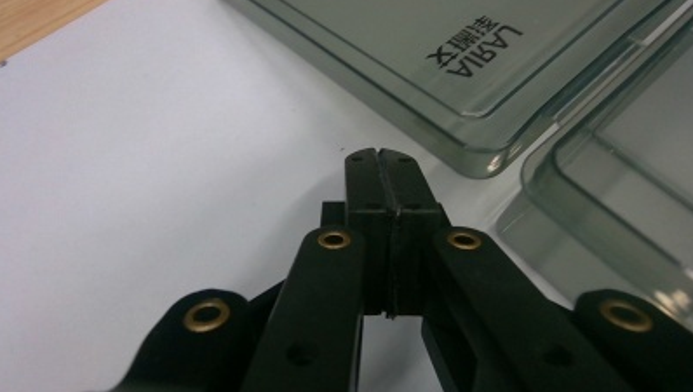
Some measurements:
**Question:** Along the viewing direction, how far away is the spot at pixel (639, 216)? [mm] No need to be exact.
**Answer:** 104

**Question:** Tell me how far it is between the tray located at (645, 171) and the spot at pixel (230, 253). [mm] No need to be exact.
**Answer:** 123

**Question:** Taking depth into account, what's the distance between the spot at pixel (666, 131) and the spot at pixel (105, 371)? [mm] No need to be exact.
**Answer:** 174

**Question:** Please report the distance between the lens and the tray located at (645, 171). [mm] No need to be exact.
**Answer:** 108

**Question:** The spot at pixel (230, 253) — depth? [mm] No need to be exact.
**Answer:** 109

**Question:** In this picture, how far from the camera is the spot at pixel (666, 131)? [mm] No need to be exact.
**Answer:** 113

**Question:** The spot at pixel (93, 387) from the spot at pixel (143, 307), distance? [mm] No need to be exact.
**Answer:** 22

